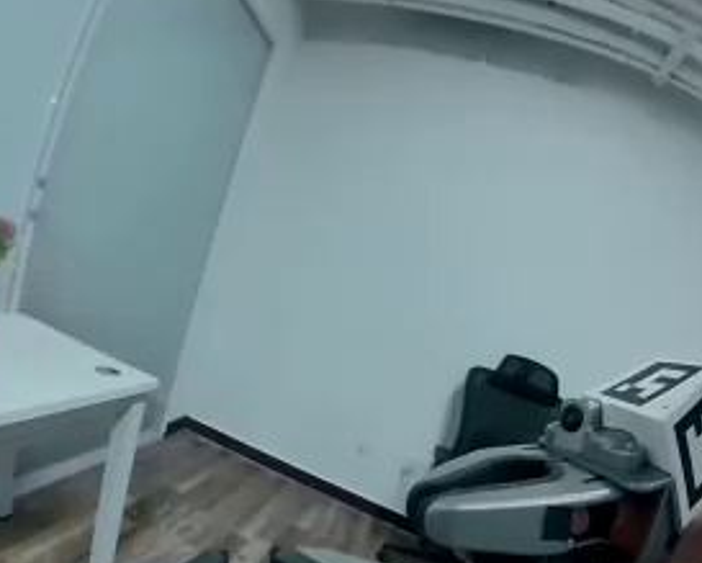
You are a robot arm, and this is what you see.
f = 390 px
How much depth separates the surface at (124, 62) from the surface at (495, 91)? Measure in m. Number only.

1.1

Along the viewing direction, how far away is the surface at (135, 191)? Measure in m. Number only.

1.4

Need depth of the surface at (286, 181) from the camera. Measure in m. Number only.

2.3

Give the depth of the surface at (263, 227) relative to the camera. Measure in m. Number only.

2.3

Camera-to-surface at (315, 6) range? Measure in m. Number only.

2.4

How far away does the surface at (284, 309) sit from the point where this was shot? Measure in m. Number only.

2.2

